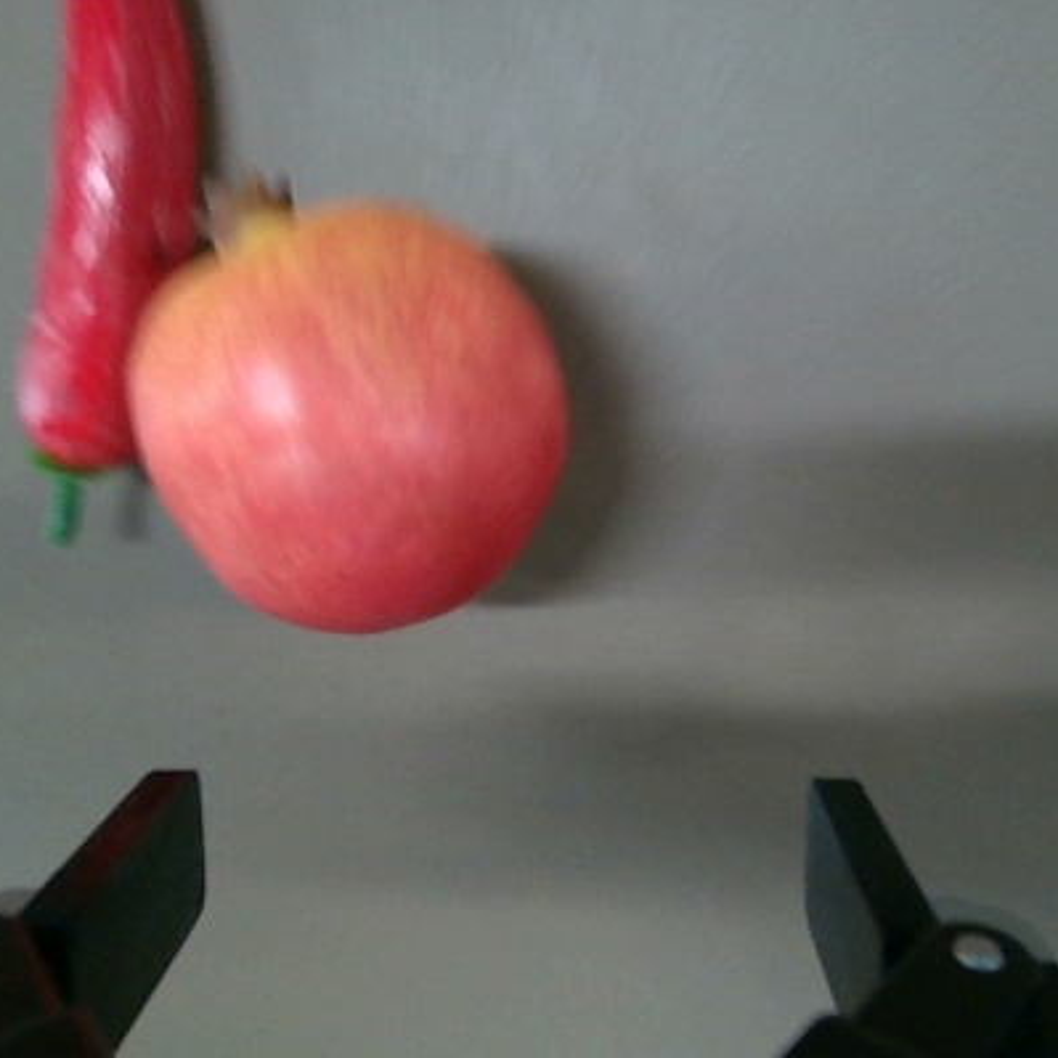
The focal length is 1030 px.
Q: Which is nearer to bumping into the bottom border of the picture: the chili pepper at pixel (x=125, y=144) or the pomegranate?
A: The pomegranate
Q: If the chili pepper at pixel (x=125, y=144) rolls and bumps the pomegranate, does the pomegranate get pushed right or left as the camera sees it?
A: Right
Q: Could the gripper sweep through the whole left half of the photo and hit the pomegranate?
A: Yes
Q: A card covers exactly one half of the image, left or right. Which half must it be if the chili pepper at pixel (x=125, y=144) is showing?
A: Right
